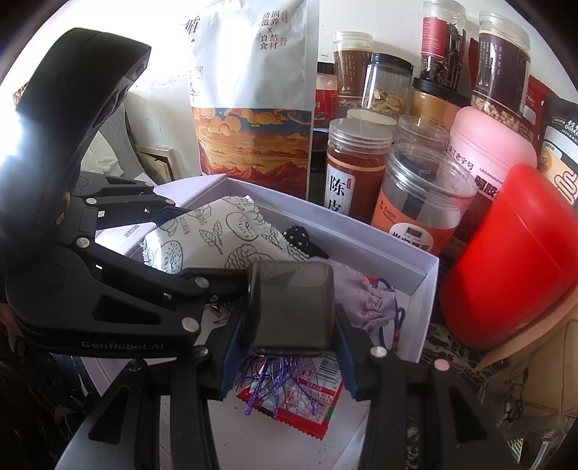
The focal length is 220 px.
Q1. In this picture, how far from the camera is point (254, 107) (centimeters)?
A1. 16.5 cm.

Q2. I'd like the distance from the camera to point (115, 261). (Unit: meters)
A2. 0.070 m.

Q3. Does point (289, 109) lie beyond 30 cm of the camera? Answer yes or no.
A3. No.

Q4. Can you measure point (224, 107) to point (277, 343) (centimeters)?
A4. 20.8 cm.

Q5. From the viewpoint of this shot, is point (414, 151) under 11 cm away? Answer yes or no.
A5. No.

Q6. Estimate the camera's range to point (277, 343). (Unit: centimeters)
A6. 8.6 cm.

